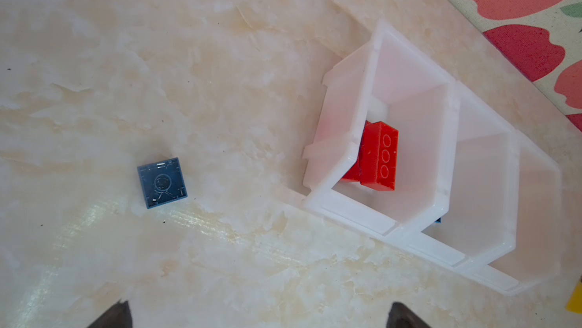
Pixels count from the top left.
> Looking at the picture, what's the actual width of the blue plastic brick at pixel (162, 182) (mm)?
32 millimetres
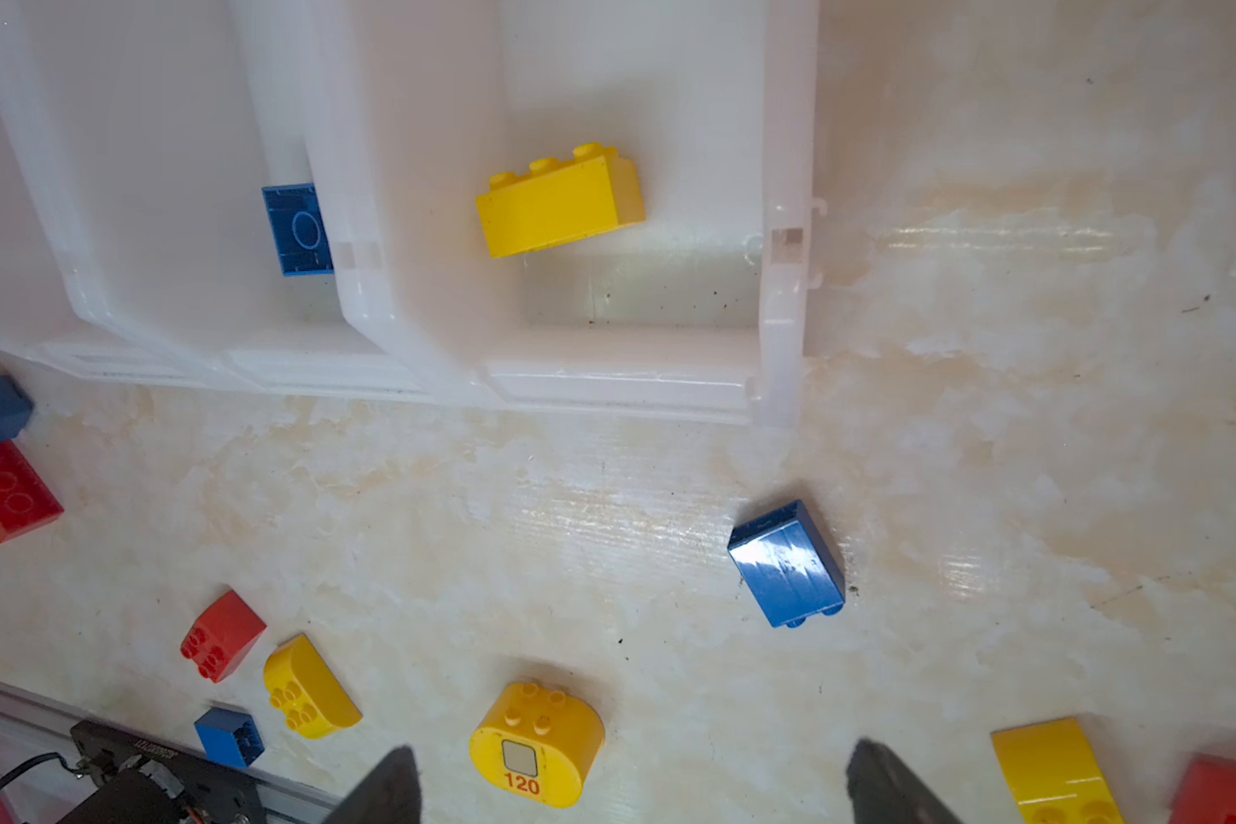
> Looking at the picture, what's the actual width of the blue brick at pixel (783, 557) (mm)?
34 millimetres
